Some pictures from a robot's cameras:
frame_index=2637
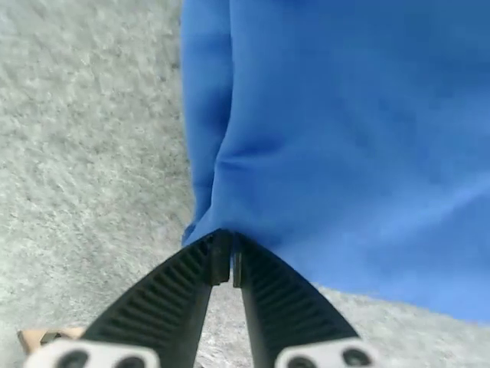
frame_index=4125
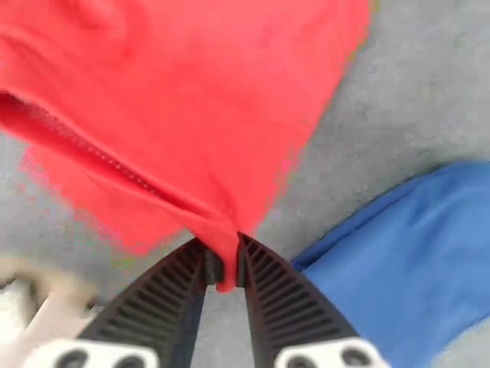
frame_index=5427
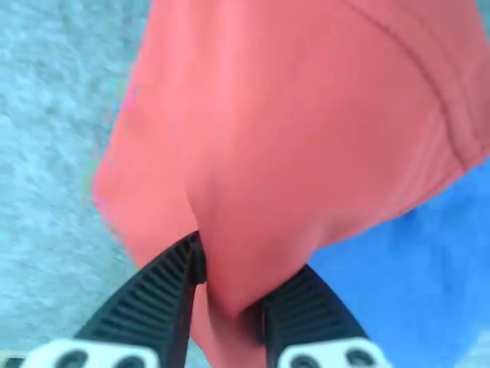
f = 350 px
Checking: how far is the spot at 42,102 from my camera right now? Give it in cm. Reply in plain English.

It's roughly 19 cm from the lens.

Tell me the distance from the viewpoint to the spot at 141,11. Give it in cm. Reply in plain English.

Maybe 18 cm.

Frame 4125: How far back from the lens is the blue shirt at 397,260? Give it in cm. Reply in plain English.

About 27 cm.

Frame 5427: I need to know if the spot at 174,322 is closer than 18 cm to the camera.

Yes.

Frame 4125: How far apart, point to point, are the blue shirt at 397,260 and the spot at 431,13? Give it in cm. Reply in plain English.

I get 18 cm.

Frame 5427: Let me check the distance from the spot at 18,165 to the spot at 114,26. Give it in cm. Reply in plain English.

They're about 10 cm apart.

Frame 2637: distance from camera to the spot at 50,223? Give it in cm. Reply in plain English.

The spot at 50,223 sits about 18 cm away.

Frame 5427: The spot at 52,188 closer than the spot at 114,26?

No.

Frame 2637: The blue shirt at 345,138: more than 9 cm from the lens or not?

Yes.

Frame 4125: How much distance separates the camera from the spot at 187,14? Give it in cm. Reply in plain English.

The spot at 187,14 sits about 20 cm away.

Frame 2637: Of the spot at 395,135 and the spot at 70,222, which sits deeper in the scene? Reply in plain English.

The spot at 70,222.

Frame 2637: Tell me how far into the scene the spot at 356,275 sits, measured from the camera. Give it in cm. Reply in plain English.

Its depth is about 14 cm.

